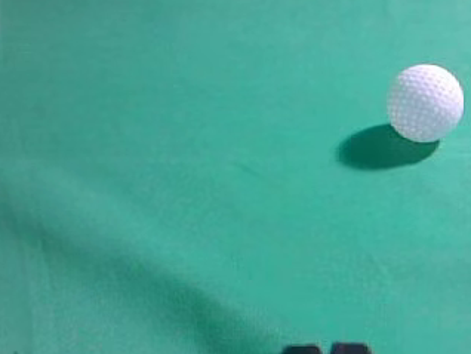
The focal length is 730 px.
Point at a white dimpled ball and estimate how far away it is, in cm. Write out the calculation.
Position in the image: (425, 98)
Opposite edges: (425, 64), (425, 141)
Span in pixels = 141 - 64 = 77 px
Real span ≈ 3.5 cm
Distance = focal length · real span / span in pixels = 730 · 3.5 / 77 = 33.2 cm
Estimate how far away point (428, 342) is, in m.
0.273
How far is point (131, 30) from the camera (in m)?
0.431
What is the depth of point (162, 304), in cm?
28.2
